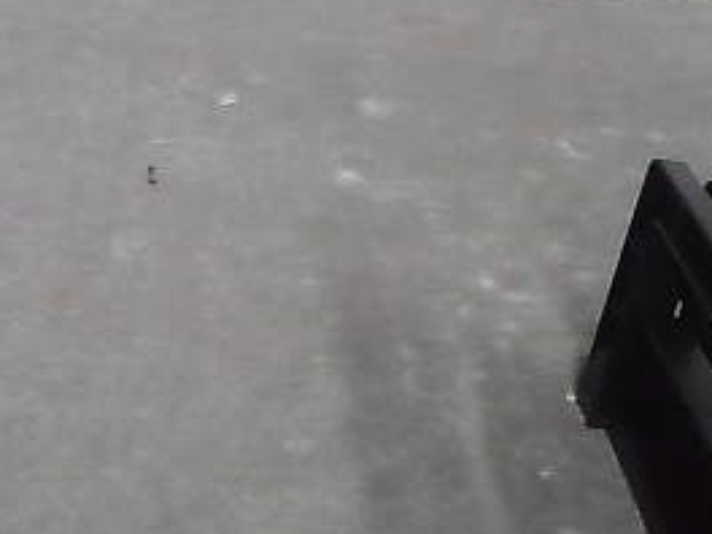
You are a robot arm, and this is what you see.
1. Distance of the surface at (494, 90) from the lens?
58.2 centimetres
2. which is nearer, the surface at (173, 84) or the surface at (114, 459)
the surface at (114, 459)
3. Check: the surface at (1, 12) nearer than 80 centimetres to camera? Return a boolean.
true
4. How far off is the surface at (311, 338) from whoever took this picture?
38.2 centimetres
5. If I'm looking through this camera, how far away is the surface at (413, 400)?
36.0 centimetres
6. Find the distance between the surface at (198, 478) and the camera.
31.6 centimetres
